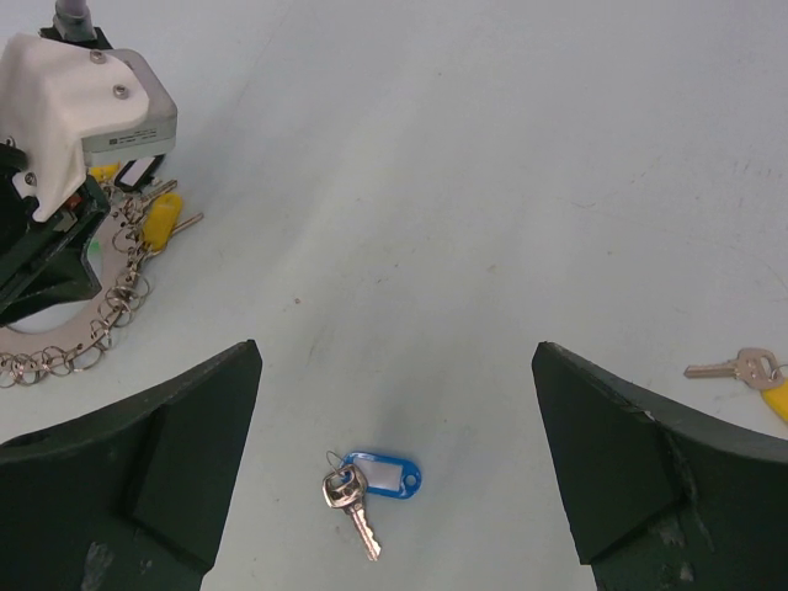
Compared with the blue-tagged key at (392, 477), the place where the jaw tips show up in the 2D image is higher.
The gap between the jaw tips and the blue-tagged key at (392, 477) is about 0.16 meters.
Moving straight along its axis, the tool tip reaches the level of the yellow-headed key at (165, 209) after 0.20 meters.
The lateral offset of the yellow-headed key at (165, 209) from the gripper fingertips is 0.17 meters left.
